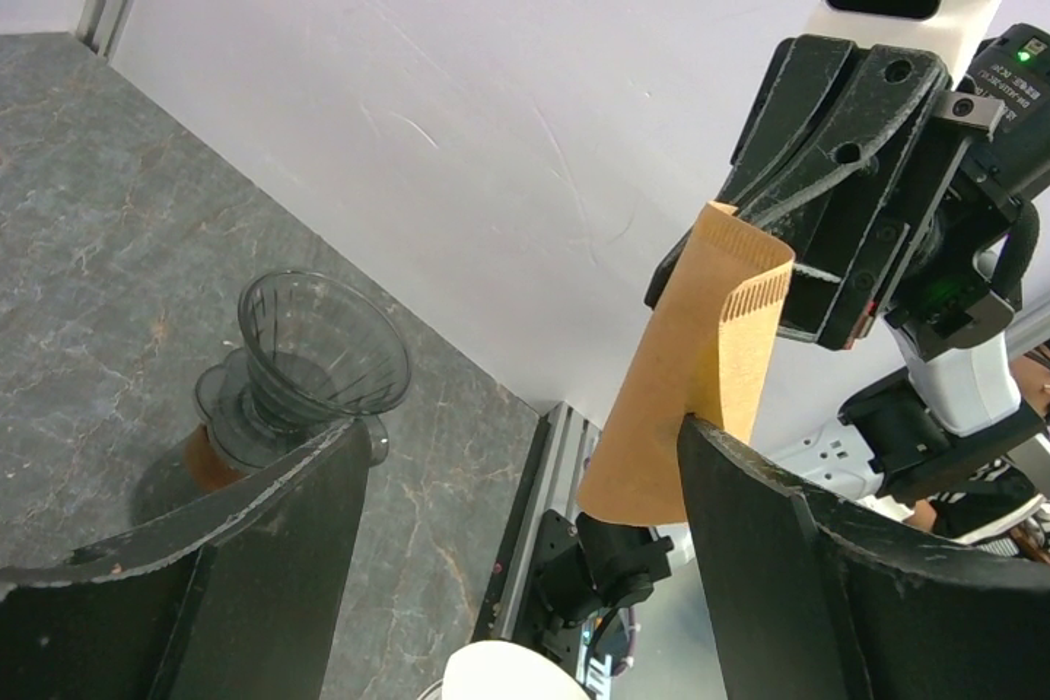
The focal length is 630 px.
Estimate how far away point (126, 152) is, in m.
0.635
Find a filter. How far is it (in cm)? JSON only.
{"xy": [683, 395], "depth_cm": 15.2}
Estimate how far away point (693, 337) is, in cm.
14.7
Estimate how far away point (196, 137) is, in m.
0.725
